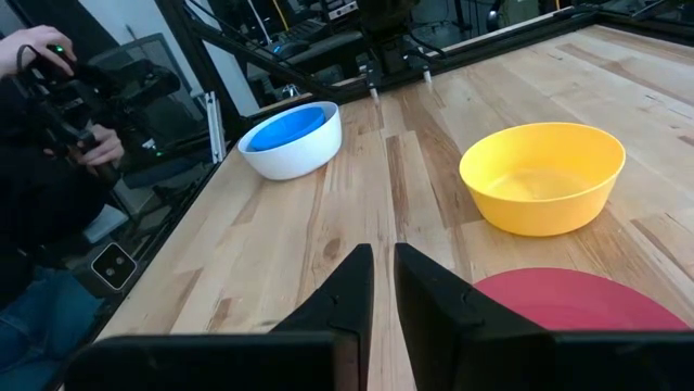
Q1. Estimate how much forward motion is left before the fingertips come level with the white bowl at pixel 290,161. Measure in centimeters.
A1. around 37.7cm

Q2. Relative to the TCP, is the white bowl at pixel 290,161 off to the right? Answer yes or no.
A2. no

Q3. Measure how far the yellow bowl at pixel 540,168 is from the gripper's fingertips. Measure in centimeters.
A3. around 28.8cm

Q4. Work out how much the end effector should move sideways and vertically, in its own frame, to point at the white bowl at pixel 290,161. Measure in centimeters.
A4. 10.4cm to the left; 7.0cm down

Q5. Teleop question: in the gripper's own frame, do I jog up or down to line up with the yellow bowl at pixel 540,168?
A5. down

